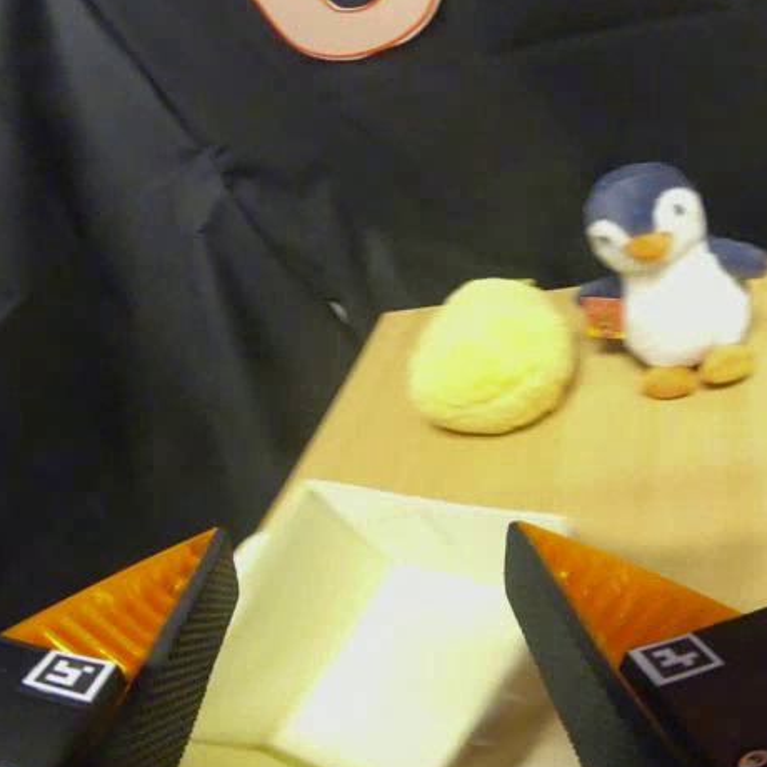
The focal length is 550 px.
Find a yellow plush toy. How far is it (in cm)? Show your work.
Pixel: (492, 364)
Opposite edges: (412, 356), (574, 356)
Apparent size = 574 − 412 = 162 px
Physical size ≈ 14.5 cm
Depth = focal length × physical size ÷ apparent size = 550 × 14.5 ÷ 162 = 49.2 cm
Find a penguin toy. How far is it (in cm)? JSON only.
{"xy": [684, 272], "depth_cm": 39.2}
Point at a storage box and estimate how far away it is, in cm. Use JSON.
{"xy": [374, 694], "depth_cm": 31.3}
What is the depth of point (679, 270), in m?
0.393
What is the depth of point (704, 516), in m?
0.324
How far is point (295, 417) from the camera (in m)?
1.023
